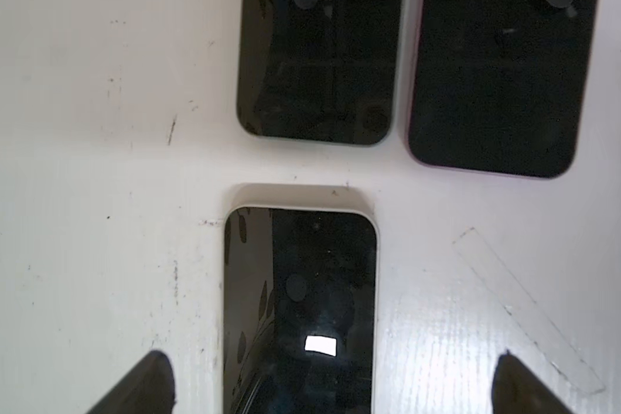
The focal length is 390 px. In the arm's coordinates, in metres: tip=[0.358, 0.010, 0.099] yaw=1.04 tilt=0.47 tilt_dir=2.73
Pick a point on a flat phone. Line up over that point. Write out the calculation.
Flat phone: at (300, 273)
Where the gripper would land: (343, 272)
Error right in the picture ~ -0.019 m
Error up in the picture ~ -0.001 m
Picture right, in the arm's axes = (cos(yaw), sin(yaw)) = (cos(1.04), sin(1.04)) = (0.506, 0.862)
Picture up, in the arm's axes = (-sin(yaw), cos(yaw)) = (-0.862, 0.506)
Move = error right * picture right + error up * picture up = -0.019 * (0.506, 0.862) + (-0.001) * (-0.862, 0.506) = (-0.009, -0.017) m
New position = tip + move = (0.358, 0.010) + (-0.009, -0.017) = (0.349, -0.007) m
Length of the move = sqrt((-0.009)**2 + (-0.017)**2) = 0.019 m
Lined up before the move (within 0.02 m)? 0.019 < 0.02, so yes
